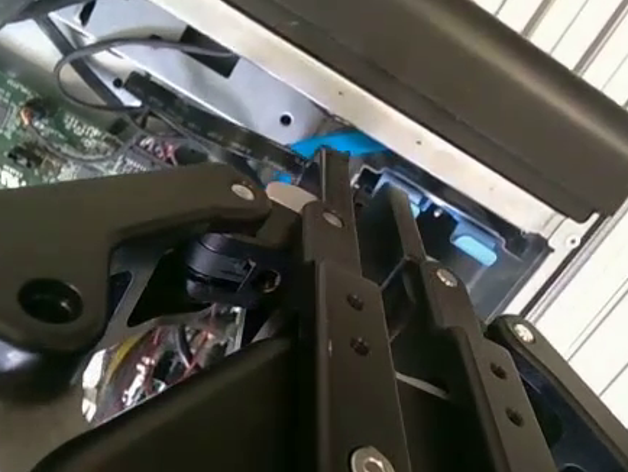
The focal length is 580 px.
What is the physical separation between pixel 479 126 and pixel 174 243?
0.108 meters

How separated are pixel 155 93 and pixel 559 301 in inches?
11.38

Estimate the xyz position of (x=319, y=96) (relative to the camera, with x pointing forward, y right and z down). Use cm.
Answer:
(16.9, 0.2, -4.1)

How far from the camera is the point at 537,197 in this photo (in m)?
0.178

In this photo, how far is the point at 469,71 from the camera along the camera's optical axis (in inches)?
6.45

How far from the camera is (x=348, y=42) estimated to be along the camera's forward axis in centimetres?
16.2

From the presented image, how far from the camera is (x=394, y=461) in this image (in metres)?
0.069

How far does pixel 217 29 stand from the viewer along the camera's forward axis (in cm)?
16.3

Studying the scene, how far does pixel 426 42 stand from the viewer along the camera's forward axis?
0.161m

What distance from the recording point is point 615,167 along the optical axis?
0.565ft

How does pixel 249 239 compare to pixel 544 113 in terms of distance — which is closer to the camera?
pixel 249 239

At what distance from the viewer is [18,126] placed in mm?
329

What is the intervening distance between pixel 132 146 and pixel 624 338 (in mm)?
345

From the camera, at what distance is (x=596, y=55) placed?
31.9 centimetres

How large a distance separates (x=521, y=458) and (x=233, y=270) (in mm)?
58

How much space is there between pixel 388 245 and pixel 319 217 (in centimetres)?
2.5

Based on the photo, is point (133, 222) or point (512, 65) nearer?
point (133, 222)

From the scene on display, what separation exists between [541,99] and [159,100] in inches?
6.04

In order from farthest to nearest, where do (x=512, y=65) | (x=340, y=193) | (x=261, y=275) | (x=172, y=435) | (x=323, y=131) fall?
1. (x=323, y=131)
2. (x=512, y=65)
3. (x=340, y=193)
4. (x=261, y=275)
5. (x=172, y=435)

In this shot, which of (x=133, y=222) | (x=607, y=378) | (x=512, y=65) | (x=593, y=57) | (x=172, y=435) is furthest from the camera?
(x=607, y=378)

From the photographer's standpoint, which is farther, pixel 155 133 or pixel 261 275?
pixel 155 133

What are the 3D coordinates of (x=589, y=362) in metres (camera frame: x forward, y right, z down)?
(0.395, 0.193, 0.089)

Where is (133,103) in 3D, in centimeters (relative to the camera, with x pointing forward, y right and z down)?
(32.8, -10.3, -7.6)
